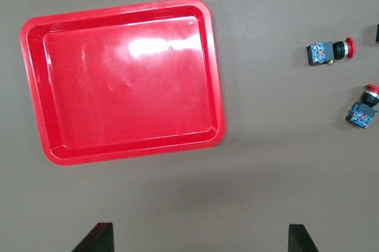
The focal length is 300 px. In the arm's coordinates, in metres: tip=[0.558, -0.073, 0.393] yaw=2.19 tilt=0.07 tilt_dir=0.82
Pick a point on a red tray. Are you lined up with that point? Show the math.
Red tray: at (123, 80)
Going straight down, the gripper lands at: (212, 120)
Error right in the image ≈ -0.162 m
Error up in the image ≈ 0.075 m
Image right, in the arm's axes = (cos(yaw), sin(yaw)) = (cos(2.19), sin(2.19)) = (-0.580, 0.814)
Image up, in the arm's axes = (-sin(yaw), cos(yaw)) = (-0.814, -0.580)
Move = error right * image right + error up * image up = -0.162 * (-0.580, 0.814) + 0.075 * (-0.814, -0.580) = (0.033, -0.175) m
Goal = tip + move = (0.558, -0.073) + (0.033, -0.175) = (0.591, -0.248) m
Length of the move = sqrt(0.033^2 + (-0.175)^2) = 0.178 m
Lined up (within 0.02 m)? 0.178 >= 0.02, so no
